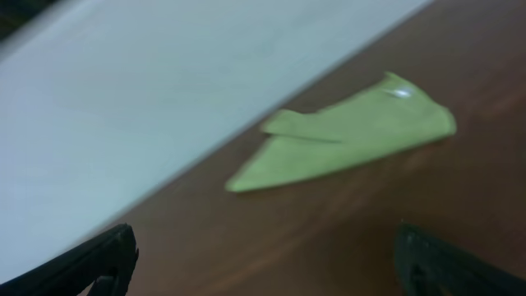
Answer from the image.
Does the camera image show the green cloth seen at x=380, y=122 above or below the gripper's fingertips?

Above

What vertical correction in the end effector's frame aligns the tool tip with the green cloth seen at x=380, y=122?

2.2 in down

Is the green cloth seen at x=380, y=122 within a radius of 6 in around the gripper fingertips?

No

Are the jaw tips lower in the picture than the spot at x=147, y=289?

No

